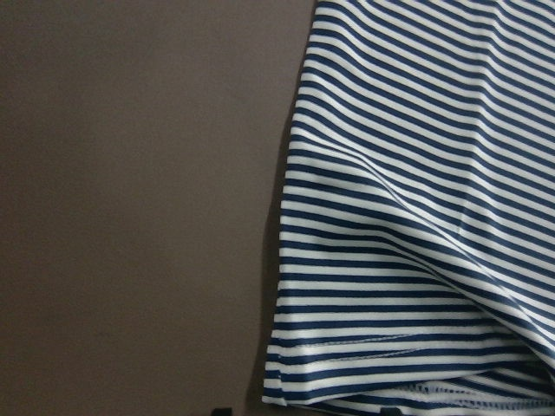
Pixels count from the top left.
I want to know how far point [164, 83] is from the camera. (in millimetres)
201 mm
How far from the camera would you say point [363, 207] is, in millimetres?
203 mm
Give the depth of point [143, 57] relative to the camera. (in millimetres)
201 mm
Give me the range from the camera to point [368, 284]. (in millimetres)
203 mm
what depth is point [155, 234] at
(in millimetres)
191 mm
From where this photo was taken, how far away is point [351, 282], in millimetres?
202 mm
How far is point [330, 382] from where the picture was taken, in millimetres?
189 mm
